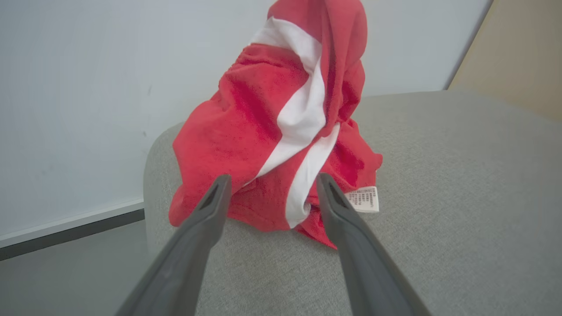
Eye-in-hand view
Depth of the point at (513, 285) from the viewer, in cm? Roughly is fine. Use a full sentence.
From the lens, the point at (513, 285) is about 15 cm away.
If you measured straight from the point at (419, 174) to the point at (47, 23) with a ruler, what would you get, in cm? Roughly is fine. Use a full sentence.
Between the point at (419, 174) and the point at (47, 23), the distance is 54 cm.
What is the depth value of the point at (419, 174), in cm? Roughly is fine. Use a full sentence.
The distance from the camera to the point at (419, 174) is 23 cm.
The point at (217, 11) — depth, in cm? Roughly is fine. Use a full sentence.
Along the camera's viewing axis, the point at (217, 11) is 38 cm out.
